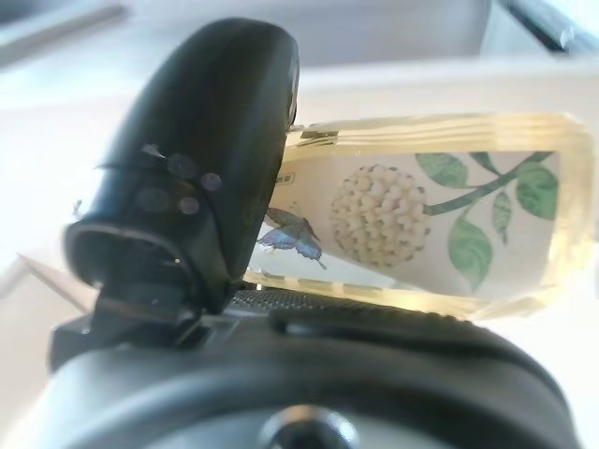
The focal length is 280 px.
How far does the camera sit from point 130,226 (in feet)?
0.146

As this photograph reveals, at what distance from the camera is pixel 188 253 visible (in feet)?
0.153

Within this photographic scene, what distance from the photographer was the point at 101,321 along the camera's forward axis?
50 mm

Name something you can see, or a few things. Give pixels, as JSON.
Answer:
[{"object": "bottle", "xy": [440, 210]}]

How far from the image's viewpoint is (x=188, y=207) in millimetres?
47

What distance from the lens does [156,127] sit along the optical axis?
5.0cm

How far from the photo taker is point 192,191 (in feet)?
0.157

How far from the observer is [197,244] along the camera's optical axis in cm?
4.7

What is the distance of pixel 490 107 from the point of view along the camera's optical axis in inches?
6.13

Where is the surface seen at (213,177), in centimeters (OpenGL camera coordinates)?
(-1.1, 0.8, -5.0)
